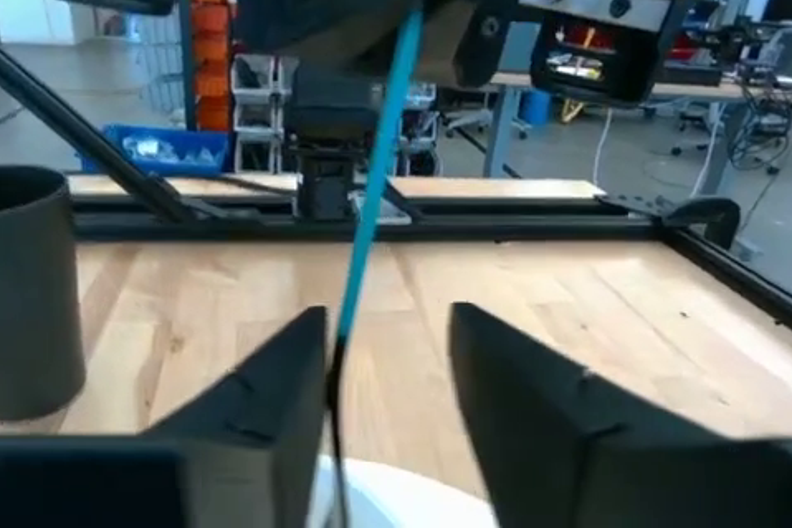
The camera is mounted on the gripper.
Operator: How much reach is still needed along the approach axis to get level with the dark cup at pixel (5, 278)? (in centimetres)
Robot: 13.5 centimetres
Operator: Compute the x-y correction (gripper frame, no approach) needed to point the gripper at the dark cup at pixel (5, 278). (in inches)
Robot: Left: 6.7 inches and down: 2.2 inches
